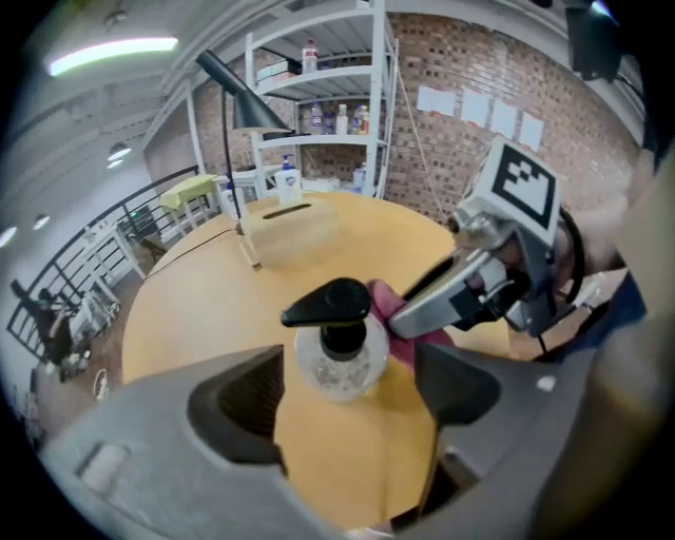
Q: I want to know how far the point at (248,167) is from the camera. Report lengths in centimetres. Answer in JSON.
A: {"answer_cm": 140.8}
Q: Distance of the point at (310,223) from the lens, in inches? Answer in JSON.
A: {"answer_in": 14.6}
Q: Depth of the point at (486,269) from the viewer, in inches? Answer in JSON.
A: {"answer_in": 3.4}
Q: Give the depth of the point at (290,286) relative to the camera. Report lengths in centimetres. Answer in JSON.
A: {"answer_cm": 31.0}
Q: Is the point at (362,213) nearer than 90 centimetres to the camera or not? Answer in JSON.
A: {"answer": true}
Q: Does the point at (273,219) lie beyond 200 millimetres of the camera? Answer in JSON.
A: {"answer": true}
